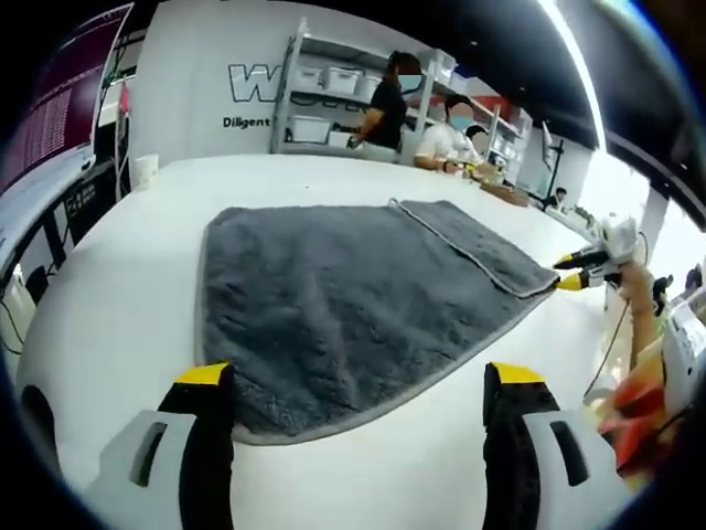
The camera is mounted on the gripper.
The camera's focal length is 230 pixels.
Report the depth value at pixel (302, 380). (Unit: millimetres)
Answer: 124 mm
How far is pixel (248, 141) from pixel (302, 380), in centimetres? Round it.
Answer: 273 cm
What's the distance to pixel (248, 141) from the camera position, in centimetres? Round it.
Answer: 213 cm
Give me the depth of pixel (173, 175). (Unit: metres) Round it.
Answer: 0.52 m
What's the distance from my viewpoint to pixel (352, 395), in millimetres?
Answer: 123 mm
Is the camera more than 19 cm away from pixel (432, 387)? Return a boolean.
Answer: false
